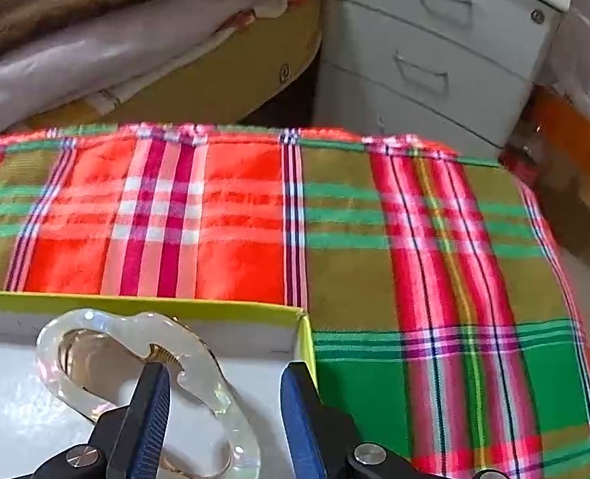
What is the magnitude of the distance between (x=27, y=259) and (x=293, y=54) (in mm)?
666

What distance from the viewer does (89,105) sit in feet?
1.492

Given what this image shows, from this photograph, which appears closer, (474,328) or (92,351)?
(92,351)

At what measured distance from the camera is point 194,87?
0.584 metres

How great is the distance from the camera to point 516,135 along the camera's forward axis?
2.601 ft

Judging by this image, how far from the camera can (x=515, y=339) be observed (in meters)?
0.187

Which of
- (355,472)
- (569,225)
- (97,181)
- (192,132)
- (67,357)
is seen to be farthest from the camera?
(569,225)

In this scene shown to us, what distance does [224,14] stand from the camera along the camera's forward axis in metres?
0.536

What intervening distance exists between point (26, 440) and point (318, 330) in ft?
0.432

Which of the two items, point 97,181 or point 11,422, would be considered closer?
point 11,422

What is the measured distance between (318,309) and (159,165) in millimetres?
114

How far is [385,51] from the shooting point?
0.686m

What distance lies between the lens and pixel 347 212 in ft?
0.714

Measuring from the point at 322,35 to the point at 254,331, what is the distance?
2.356 ft

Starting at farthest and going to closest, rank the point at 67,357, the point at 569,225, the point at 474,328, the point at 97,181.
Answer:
1. the point at 569,225
2. the point at 97,181
3. the point at 474,328
4. the point at 67,357

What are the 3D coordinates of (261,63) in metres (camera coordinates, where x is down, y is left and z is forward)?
(-0.302, 0.047, 0.674)

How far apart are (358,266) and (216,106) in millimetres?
520

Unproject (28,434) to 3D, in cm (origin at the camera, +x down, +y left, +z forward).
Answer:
(7.8, 10.4, 12.9)

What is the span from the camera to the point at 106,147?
0.735ft

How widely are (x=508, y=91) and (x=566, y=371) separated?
57.2cm

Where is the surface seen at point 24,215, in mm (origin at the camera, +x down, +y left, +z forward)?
(-15, 142, 190)

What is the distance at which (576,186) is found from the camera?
2.657 feet

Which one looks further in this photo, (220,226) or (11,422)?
(220,226)
